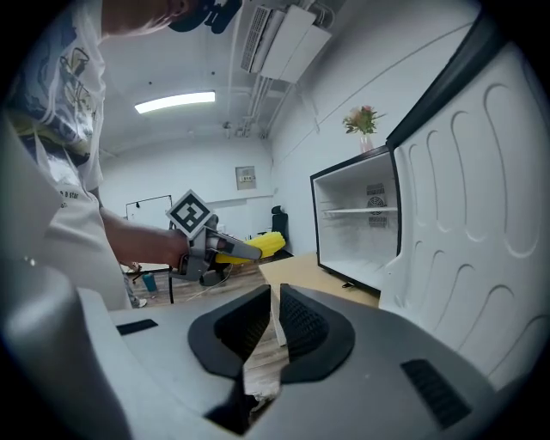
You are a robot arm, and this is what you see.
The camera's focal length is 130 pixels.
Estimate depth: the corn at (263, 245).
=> Maybe 27.3 cm.
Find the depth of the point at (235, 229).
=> 291.0 cm.
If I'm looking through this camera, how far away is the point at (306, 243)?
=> Somewhere near 213.5 cm.
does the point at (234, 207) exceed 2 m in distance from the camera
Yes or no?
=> yes
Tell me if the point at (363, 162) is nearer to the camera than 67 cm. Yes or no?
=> yes
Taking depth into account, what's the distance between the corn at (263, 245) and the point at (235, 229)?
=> Roughly 278.6 cm in a straight line.
